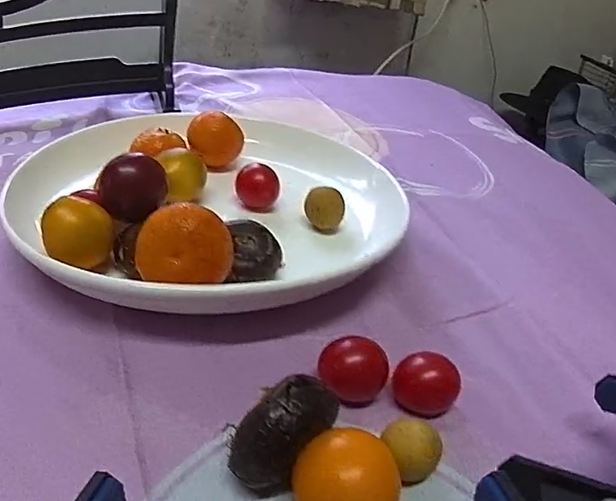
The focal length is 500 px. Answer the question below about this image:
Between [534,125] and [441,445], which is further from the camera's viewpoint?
[534,125]

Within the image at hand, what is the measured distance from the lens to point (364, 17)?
113.0 cm

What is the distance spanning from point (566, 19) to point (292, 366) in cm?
151.5

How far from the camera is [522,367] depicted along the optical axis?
250 millimetres

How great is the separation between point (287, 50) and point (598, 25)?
3.246 ft

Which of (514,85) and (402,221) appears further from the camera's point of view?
(514,85)

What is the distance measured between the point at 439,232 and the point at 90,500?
1.019 feet

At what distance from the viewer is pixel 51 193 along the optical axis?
30.6 cm

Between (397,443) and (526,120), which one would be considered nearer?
(397,443)

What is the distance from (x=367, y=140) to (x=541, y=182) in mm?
183

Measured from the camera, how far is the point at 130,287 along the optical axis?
20.1cm

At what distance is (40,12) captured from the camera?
2.894 feet

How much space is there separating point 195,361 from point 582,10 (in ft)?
5.211

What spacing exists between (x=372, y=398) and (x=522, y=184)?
336mm

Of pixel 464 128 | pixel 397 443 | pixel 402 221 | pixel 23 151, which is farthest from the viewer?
pixel 464 128

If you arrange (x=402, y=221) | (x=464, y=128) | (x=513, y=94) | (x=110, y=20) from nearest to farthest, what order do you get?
(x=402, y=221) → (x=110, y=20) → (x=464, y=128) → (x=513, y=94)

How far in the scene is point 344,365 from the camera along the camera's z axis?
0.670 feet

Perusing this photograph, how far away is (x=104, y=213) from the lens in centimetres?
23.8

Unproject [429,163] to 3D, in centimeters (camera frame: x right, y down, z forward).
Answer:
(11.1, -8.3, 45.5)

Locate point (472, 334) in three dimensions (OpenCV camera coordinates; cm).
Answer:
(9.2, 4.5, 26.8)

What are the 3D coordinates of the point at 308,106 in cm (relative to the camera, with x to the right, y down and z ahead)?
(0.0, -15.4, 52.2)

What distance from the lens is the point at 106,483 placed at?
0.096 meters

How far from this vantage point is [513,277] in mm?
324
